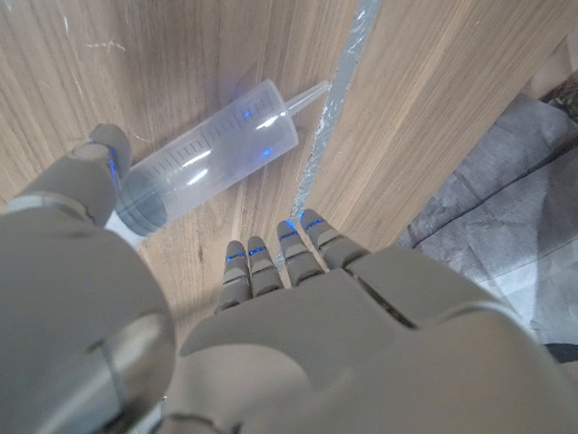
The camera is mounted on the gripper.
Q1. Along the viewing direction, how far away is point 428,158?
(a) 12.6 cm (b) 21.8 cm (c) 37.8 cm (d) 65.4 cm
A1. (c) 37.8 cm

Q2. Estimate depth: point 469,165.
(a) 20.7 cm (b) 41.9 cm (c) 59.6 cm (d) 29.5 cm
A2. (b) 41.9 cm

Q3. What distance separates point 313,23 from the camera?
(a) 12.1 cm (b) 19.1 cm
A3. (b) 19.1 cm

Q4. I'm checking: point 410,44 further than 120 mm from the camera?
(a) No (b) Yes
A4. (b) Yes

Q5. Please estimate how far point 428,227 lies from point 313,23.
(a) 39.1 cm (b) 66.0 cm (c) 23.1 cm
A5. (a) 39.1 cm

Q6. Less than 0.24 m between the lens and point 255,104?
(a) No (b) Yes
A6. (b) Yes

